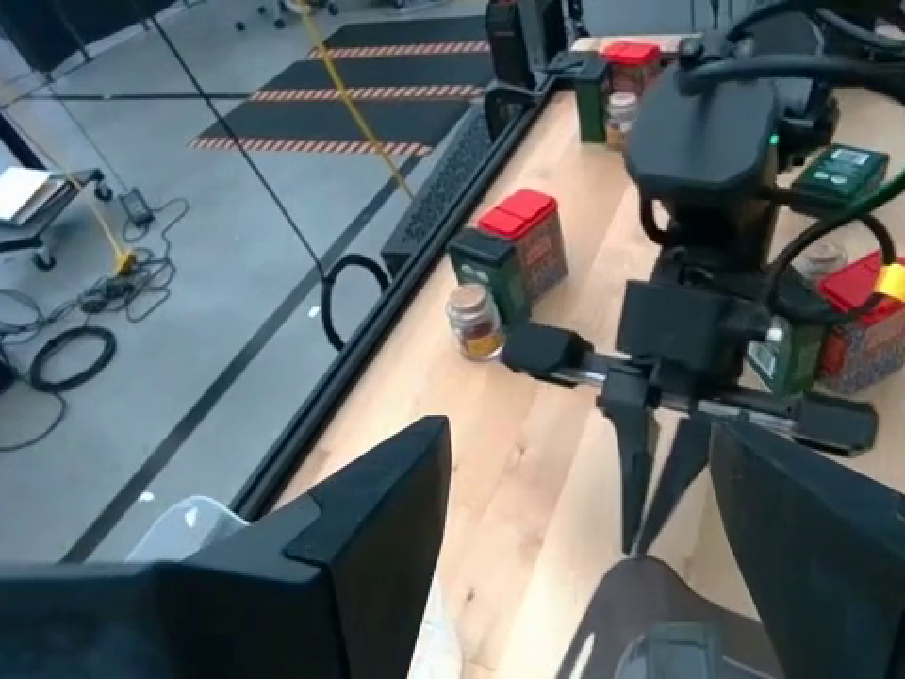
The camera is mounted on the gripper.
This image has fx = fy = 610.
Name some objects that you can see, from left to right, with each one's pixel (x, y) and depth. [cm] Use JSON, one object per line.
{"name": "clear plastic container", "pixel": [195, 523], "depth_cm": 37.8}
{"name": "black striped floor mat", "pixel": [411, 82], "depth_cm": 318.3}
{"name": "green box", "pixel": [476, 255], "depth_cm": 49.7}
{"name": "red and black box", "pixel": [528, 219], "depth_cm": 51.7}
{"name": "green box", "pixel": [591, 80], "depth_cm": 68.9}
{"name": "small glass spice jar", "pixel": [822, 259], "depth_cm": 45.4}

